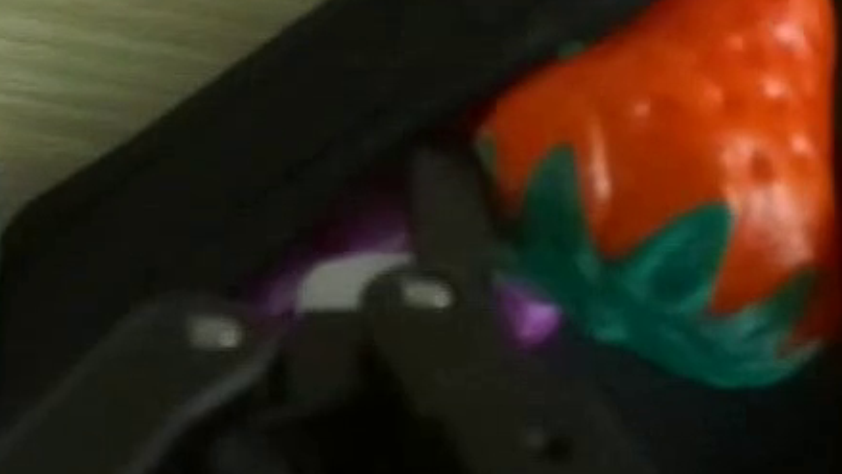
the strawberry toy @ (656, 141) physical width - 36 mm
